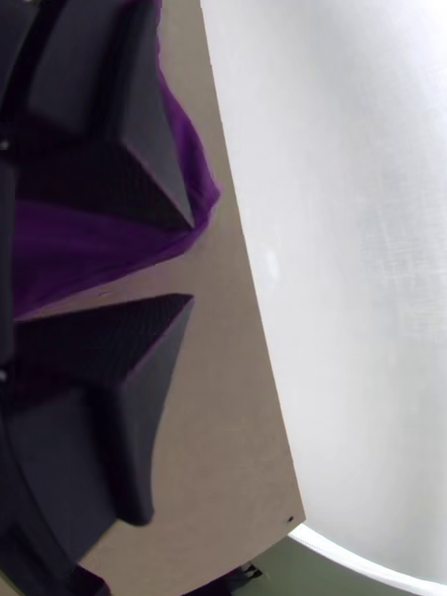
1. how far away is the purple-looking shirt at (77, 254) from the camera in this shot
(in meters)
0.171 meters
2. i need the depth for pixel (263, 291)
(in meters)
0.372 meters
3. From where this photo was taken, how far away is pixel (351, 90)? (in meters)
0.205 meters
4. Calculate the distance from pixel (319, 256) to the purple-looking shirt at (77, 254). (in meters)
0.222 meters
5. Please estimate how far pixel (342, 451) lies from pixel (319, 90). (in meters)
0.413 meters
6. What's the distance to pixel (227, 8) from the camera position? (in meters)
0.288 meters
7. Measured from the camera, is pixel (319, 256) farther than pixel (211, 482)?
yes
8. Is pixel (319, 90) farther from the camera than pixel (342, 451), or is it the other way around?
pixel (342, 451)
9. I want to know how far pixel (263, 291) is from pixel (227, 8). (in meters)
0.413 meters
